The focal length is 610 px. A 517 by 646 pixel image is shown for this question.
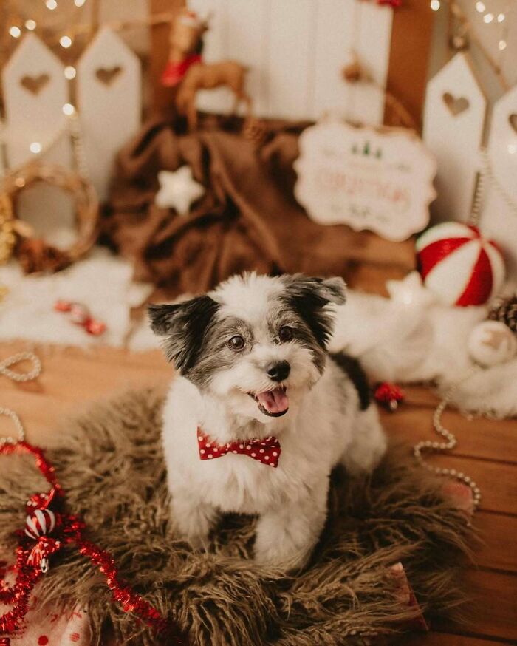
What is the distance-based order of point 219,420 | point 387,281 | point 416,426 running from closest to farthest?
point 219,420 < point 416,426 < point 387,281

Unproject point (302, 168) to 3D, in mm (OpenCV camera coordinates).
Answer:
(179, -626, 2498)

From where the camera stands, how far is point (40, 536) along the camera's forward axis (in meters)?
1.49

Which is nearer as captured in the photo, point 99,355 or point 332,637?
point 332,637

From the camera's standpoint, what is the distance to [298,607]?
142 centimetres

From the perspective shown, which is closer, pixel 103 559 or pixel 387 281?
pixel 103 559

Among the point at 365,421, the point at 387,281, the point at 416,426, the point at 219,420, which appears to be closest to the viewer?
the point at 219,420

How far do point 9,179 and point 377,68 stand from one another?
5.27ft

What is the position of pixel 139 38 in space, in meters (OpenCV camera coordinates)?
(-0.52, -1.24, 2.69)

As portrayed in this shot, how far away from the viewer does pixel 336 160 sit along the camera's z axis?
97.0 inches

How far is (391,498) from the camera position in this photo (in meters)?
1.65

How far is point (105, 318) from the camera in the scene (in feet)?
7.92

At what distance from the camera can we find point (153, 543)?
1.53 m

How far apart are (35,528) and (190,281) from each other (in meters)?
1.24

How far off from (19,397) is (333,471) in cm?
107

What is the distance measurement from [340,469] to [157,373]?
0.78 meters

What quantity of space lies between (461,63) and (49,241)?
1869mm

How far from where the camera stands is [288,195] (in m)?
2.59

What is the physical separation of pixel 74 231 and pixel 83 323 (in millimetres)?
709

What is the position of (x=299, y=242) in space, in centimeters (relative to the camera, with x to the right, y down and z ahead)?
(17, -33, 250)

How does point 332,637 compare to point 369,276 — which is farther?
point 369,276

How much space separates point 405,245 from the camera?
2.45 metres

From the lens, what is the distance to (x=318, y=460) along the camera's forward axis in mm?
1409
